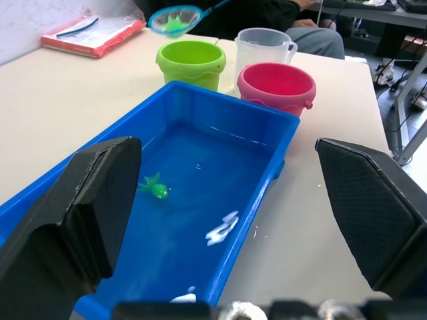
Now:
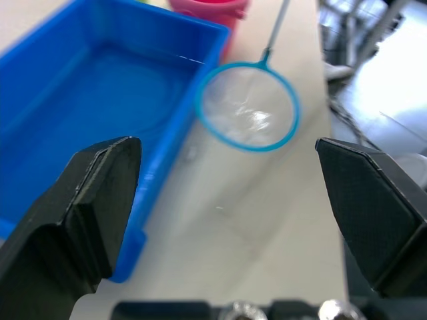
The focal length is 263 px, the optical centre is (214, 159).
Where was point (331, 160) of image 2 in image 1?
on the gripper
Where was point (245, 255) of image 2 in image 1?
out of view
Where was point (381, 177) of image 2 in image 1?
on the gripper
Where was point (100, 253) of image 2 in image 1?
on the gripper
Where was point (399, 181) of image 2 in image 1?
on the gripper
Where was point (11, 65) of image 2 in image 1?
[107, 141]
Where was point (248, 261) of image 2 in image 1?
out of view
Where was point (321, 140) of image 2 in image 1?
on the gripper
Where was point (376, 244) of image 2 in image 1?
on the gripper
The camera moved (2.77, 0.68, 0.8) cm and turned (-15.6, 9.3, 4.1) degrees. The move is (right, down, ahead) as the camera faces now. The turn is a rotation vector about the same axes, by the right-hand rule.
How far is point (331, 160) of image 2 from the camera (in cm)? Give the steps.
Same point in image 1: it moves with the camera, so can't triangulate
Depth ≈ 9.0 cm
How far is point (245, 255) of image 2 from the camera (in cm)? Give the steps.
Same point in image 1: out of view, so can't triangulate
Depth ≈ 22.6 cm
